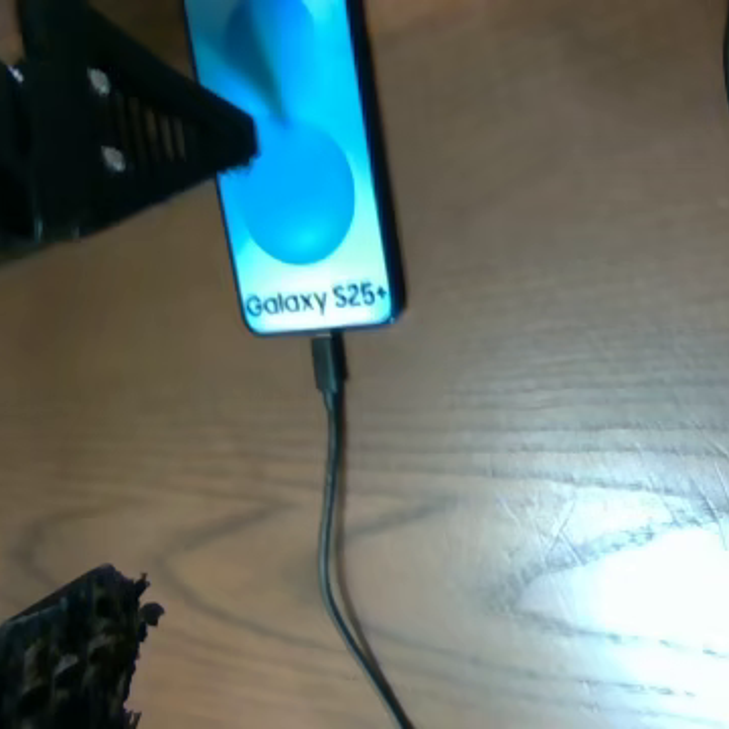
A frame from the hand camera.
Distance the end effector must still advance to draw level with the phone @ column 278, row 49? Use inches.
approx. 7.8 inches
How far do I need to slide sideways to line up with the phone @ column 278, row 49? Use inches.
2.4 inches left
